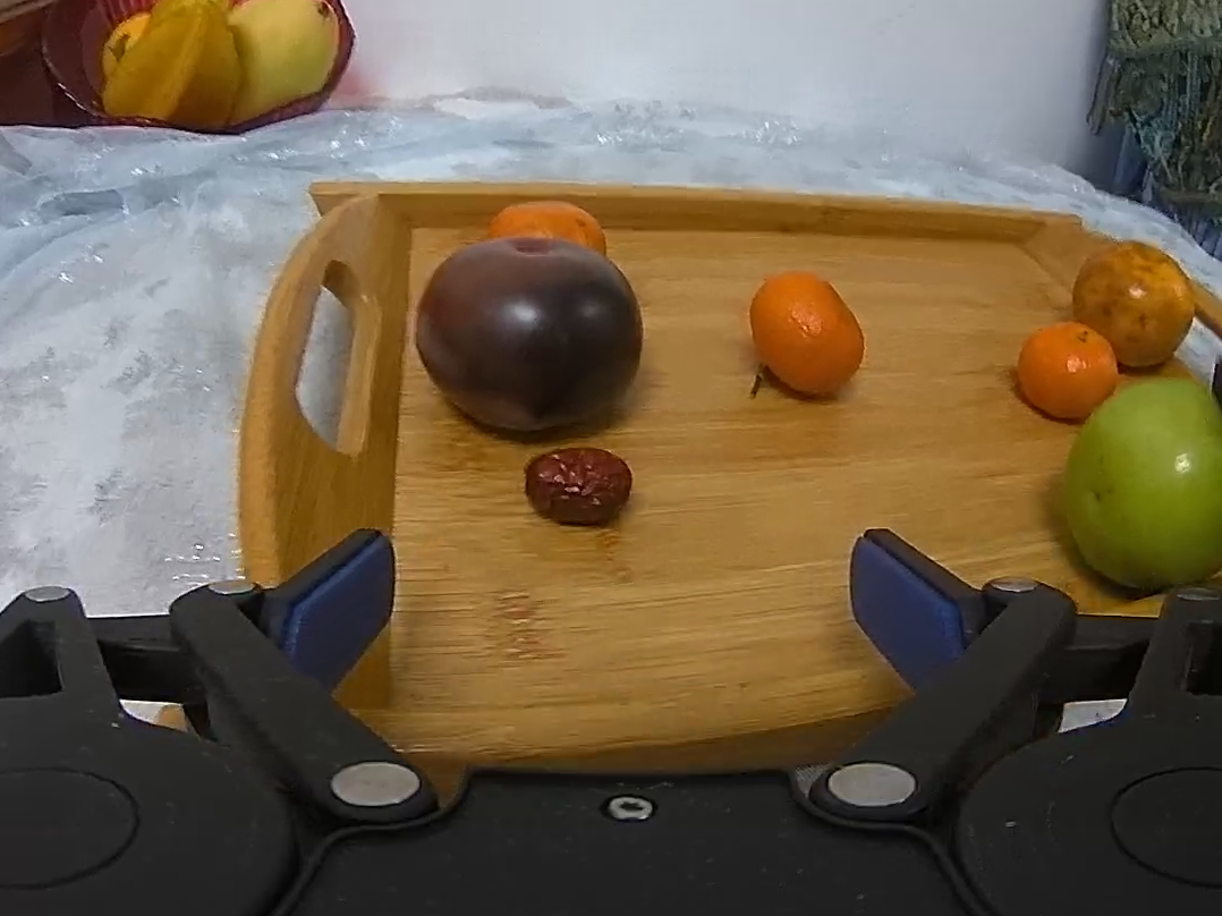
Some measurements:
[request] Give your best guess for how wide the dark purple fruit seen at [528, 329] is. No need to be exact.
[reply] about 61 mm
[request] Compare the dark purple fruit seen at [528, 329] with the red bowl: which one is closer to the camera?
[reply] the dark purple fruit
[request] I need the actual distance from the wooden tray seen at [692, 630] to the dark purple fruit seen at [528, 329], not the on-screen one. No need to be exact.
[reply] about 84 mm
